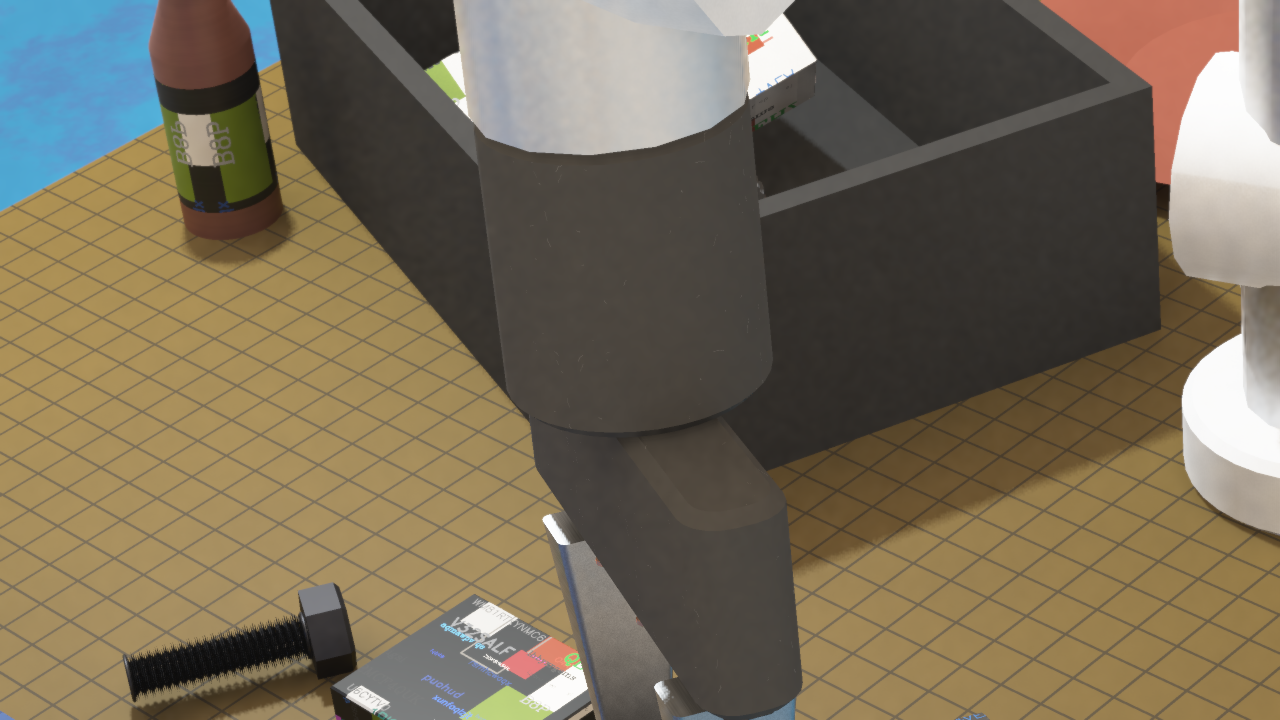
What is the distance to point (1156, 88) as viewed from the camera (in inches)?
68.70

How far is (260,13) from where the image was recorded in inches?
143.15

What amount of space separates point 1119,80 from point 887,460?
0.606ft

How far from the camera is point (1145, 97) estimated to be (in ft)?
4.968

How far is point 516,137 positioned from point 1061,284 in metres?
0.708

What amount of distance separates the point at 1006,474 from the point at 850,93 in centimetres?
33.0

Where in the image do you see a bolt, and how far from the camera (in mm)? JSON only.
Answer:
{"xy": [255, 646], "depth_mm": 1424}

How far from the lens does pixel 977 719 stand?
1.042 m

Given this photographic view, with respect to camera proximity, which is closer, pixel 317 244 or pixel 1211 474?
pixel 1211 474

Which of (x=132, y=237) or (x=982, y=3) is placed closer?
(x=982, y=3)

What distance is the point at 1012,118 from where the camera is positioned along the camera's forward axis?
1.503 meters

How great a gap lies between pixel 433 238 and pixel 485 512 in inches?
6.17

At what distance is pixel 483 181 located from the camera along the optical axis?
2.911 feet

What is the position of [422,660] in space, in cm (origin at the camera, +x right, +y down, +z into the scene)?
(-8.3, 11.4, 139.5)

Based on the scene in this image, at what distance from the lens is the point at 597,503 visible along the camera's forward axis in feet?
3.082

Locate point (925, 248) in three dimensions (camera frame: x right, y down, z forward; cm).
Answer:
(11.7, -4.6, 150.2)

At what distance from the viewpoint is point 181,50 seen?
167.6 centimetres

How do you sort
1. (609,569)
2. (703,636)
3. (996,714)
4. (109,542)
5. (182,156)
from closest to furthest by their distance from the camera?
(703,636), (609,569), (996,714), (109,542), (182,156)
